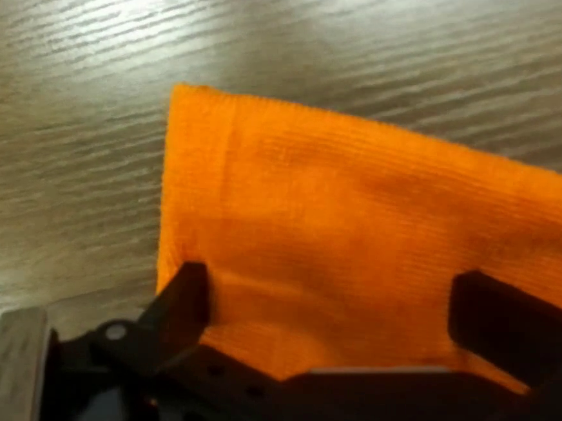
Which one is more distant from the lens: the spot at pixel (x=501, y=74) or the spot at pixel (x=527, y=364)?
Answer: Looking at the spot at pixel (x=501, y=74) and the spot at pixel (x=527, y=364), the one further back is the spot at pixel (x=501, y=74).
Can you measure the spot at pixel (x=151, y=22) to the spot at pixel (x=338, y=82) (m)?
Answer: As the crow flies, the spot at pixel (x=151, y=22) to the spot at pixel (x=338, y=82) is 0.064 metres.
Let me know the depth of the spot at pixel (x=137, y=224). [m]
Answer: Seen from the camera, the spot at pixel (x=137, y=224) lies at a depth of 0.162 metres.
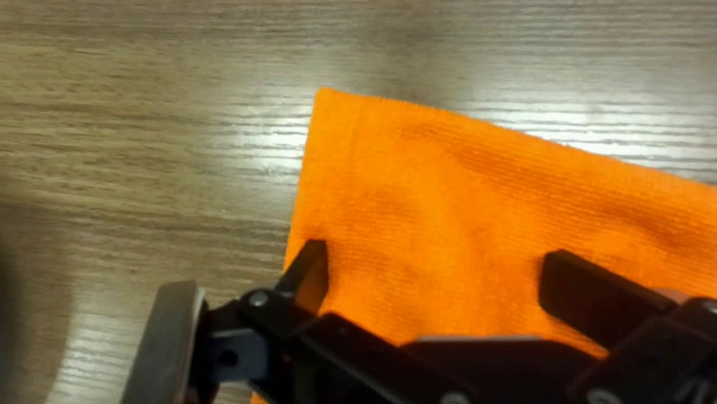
Which one is more distant from the lens: the spot at pixel (x=81, y=299) or the spot at pixel (x=566, y=162)?
Answer: Looking at the spot at pixel (x=81, y=299) and the spot at pixel (x=566, y=162), the one further back is the spot at pixel (x=81, y=299).
Can you measure the spot at pixel (x=89, y=105) to the spot at pixel (x=21, y=203) (m)?
Answer: As the crow flies, the spot at pixel (x=89, y=105) to the spot at pixel (x=21, y=203) is 0.055 metres.
Let me know the depth of the spot at pixel (x=693, y=208). [m]
Answer: Seen from the camera, the spot at pixel (x=693, y=208) lies at a depth of 0.136 metres.
